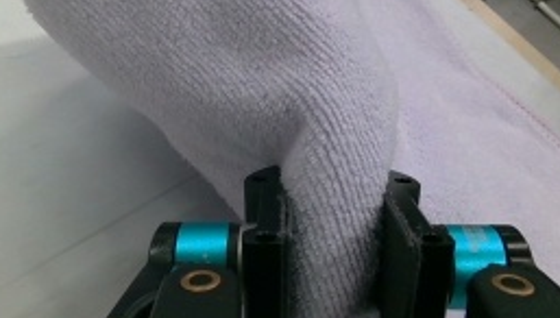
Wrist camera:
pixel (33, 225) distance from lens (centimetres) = 11.1
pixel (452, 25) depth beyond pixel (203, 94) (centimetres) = 21.6
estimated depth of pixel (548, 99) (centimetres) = 31.1
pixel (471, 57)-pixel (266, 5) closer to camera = pixel (266, 5)
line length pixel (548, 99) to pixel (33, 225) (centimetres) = 31.3
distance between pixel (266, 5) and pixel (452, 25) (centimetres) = 25.2
